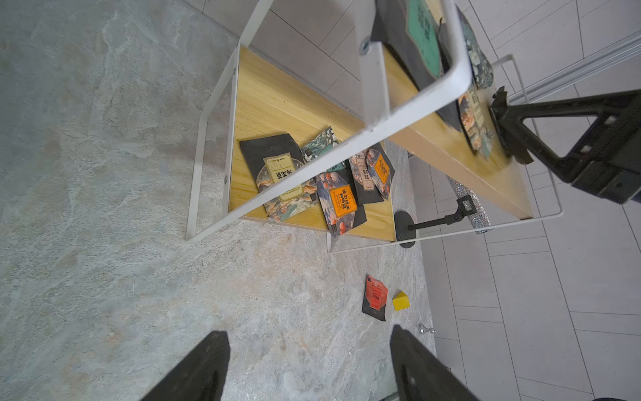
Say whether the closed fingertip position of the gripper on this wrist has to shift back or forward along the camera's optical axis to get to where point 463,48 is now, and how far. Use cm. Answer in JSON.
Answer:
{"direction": "back", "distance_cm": 2.5}

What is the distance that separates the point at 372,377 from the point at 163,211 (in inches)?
20.19

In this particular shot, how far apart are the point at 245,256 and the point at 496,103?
37.5 centimetres

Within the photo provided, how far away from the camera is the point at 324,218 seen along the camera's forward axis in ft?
0.94

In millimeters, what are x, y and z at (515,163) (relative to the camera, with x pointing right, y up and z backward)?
(223, 49, -244)

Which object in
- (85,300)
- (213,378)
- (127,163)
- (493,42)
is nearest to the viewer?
(213,378)

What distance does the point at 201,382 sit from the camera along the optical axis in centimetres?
7.3

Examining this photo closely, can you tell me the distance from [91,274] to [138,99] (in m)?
0.23

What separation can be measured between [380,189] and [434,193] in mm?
546

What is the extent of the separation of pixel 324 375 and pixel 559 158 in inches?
17.56

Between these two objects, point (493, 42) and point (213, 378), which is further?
point (493, 42)

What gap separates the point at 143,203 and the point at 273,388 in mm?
326

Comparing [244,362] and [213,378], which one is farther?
[244,362]

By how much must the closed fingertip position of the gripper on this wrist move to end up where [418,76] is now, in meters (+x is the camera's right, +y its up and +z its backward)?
(0.051, 0.110, -0.011)

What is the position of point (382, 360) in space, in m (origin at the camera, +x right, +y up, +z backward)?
(0.166, -0.327, -0.523)

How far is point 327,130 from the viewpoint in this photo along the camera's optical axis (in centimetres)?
31.6

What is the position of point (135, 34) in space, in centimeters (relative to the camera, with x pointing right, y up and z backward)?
(-26.9, 25.2, -34.2)

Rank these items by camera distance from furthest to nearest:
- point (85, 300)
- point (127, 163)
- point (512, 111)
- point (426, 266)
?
1. point (426, 266)
2. point (127, 163)
3. point (85, 300)
4. point (512, 111)

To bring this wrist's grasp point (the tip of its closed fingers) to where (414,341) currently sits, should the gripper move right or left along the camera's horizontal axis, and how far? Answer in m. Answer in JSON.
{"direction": "right", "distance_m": 0.037}

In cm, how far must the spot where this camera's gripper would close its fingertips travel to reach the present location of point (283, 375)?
34.5

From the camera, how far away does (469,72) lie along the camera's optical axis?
0.234 feet

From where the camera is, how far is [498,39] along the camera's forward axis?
0.51 metres

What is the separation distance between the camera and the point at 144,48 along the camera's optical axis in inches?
13.61

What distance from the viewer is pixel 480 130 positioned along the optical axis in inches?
6.29

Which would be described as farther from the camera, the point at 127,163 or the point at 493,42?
the point at 493,42

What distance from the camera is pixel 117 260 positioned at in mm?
273

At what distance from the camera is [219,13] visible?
1.437 feet
